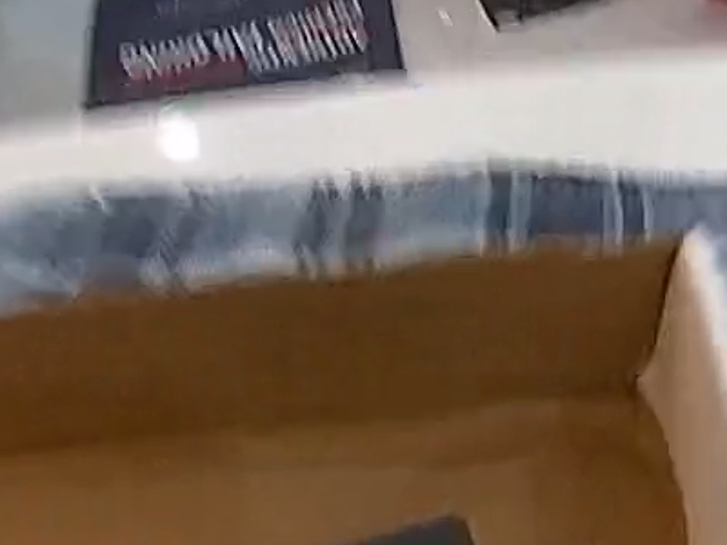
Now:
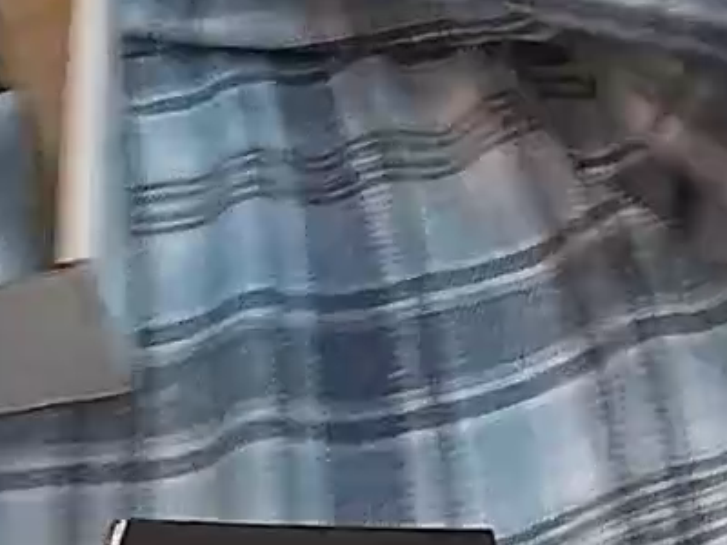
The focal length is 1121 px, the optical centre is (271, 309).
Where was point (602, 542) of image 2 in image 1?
out of view
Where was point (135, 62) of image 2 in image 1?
out of view
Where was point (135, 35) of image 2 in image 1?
out of view
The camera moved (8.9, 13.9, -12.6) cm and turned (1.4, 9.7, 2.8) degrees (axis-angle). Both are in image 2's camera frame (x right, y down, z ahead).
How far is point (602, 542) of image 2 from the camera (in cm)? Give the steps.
Same point in image 1: out of view, so can't triangulate
Depth ≈ 18.1 cm
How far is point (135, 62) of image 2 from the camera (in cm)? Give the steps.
Same point in image 1: out of view, so can't triangulate
Depth ≈ 28.5 cm
